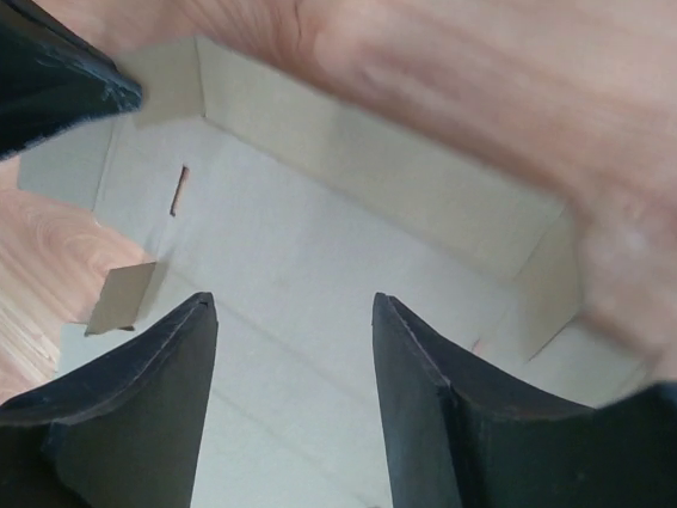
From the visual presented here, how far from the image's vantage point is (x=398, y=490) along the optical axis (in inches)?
4.45

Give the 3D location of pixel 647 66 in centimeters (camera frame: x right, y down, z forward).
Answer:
(11.2, -6.9, 19.5)

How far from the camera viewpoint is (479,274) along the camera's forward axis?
232 millimetres

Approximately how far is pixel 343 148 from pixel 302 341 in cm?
10.2

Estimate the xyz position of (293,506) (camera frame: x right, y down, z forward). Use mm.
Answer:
(-27, 145, 296)

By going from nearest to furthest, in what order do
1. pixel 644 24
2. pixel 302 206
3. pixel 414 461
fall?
pixel 414 461
pixel 644 24
pixel 302 206

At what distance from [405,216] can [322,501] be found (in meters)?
0.166

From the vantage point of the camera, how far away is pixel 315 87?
242mm

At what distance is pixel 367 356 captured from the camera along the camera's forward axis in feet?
0.851

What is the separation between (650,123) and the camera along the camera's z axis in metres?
0.198

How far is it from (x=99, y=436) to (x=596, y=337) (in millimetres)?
208

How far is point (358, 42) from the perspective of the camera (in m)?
0.231

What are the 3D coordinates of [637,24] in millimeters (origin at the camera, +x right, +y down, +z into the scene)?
(108, -84, 194)

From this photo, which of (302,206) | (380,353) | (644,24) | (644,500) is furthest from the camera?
(302,206)

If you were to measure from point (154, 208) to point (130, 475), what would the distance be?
0.239 meters

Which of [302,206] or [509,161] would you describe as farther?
[302,206]

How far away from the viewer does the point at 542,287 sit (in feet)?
0.734

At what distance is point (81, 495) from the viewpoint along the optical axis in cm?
5.9

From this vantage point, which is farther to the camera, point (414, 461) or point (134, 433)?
point (414, 461)

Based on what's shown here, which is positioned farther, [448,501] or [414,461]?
[414,461]

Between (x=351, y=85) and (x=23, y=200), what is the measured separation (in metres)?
0.247

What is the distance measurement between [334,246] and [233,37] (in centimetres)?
11.7

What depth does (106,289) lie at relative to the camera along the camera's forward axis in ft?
0.949
